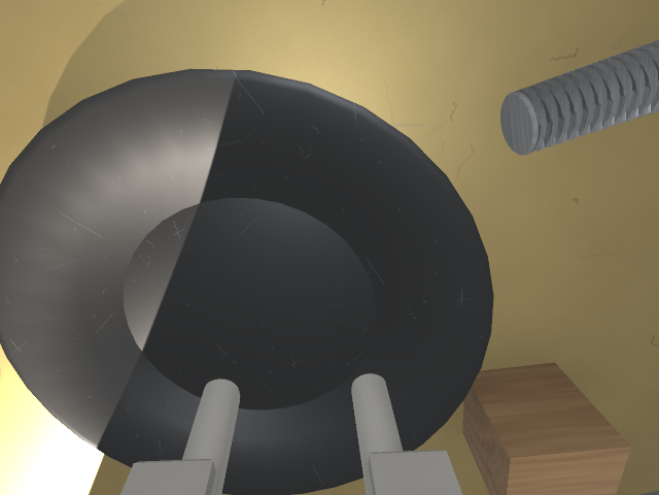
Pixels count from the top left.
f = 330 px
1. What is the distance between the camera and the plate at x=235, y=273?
Roughly 5.7 in from the viewpoint.
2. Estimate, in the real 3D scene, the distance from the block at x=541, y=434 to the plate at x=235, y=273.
Looks like 5.7 in.
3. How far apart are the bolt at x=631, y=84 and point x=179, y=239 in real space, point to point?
Estimated: 6.1 in.
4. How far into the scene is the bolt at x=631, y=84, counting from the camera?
Roughly 3.7 in.
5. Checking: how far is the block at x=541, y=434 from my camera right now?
Roughly 5.6 in from the viewpoint.
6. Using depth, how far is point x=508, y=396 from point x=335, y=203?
Roughly 4.8 in in a straight line.
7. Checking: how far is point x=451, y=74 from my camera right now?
Around 4.7 in.
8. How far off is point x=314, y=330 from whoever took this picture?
Its depth is about 6.2 in.
